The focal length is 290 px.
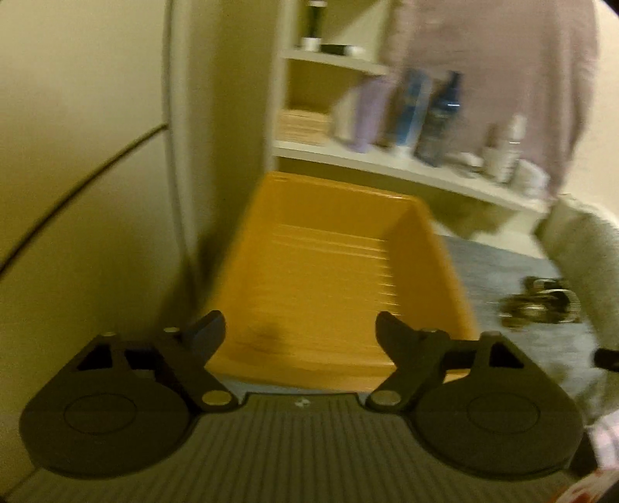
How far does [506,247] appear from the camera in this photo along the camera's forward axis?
43.8 cm

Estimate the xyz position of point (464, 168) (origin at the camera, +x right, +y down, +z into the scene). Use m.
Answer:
(0.246, -0.117, 0.376)

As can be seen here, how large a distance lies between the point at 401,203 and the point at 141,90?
368mm

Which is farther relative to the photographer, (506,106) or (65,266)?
(506,106)

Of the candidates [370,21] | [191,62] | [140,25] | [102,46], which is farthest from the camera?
[191,62]

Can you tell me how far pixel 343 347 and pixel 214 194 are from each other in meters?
0.368

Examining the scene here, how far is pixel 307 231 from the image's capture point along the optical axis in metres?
0.371

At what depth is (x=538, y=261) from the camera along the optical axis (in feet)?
1.340

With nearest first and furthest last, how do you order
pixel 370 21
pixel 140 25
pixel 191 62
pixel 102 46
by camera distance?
pixel 102 46 → pixel 140 25 → pixel 370 21 → pixel 191 62

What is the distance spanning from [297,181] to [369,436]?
0.316 metres

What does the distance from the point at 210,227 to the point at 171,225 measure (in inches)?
3.93

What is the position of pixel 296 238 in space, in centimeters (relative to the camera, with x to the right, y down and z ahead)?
(-0.8, -0.8, 35.9)

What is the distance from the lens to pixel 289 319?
0.274 m

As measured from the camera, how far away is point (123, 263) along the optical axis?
0.335 meters

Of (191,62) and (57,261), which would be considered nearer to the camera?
(57,261)

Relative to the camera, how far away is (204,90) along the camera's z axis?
0.378 m

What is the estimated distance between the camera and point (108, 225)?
11.45 inches

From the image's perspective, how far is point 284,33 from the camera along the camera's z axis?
257 mm

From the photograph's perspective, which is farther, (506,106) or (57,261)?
(506,106)

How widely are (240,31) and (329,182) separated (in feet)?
0.850

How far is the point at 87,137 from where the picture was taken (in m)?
0.220

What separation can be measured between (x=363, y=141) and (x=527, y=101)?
299 mm

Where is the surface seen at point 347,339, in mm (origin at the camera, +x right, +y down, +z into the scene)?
(43, 91, 265)
